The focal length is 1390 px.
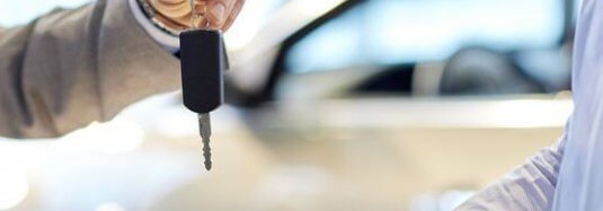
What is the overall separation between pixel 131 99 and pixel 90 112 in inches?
2.9

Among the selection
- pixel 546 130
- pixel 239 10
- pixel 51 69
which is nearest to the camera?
pixel 239 10

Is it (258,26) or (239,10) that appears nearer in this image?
(239,10)

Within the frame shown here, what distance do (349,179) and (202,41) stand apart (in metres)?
1.67

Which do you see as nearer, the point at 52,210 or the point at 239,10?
the point at 239,10

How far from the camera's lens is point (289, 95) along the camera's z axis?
3.28 meters

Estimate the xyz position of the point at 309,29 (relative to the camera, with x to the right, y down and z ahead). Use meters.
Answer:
(0.02, -0.18, 3.31)

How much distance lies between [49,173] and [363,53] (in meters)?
0.83

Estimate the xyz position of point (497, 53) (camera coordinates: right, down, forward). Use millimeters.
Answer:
(451, -119, 3258)

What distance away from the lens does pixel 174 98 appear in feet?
11.3

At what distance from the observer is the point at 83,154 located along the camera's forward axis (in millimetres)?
3388

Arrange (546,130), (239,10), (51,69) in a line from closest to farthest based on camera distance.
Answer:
(239,10) < (51,69) < (546,130)

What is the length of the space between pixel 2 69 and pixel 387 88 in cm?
145

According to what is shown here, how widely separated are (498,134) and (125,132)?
0.91 meters

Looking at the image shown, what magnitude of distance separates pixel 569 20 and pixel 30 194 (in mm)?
1361

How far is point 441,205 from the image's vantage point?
299 cm

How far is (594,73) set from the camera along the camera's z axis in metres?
1.29

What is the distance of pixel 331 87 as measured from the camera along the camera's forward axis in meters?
3.30

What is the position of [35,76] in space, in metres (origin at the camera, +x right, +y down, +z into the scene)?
(-0.37, -0.04, 1.93)

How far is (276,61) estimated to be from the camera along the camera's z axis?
10.8 feet

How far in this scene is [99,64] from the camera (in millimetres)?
1878

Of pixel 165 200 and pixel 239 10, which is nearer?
pixel 239 10

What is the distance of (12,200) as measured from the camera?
3.46m
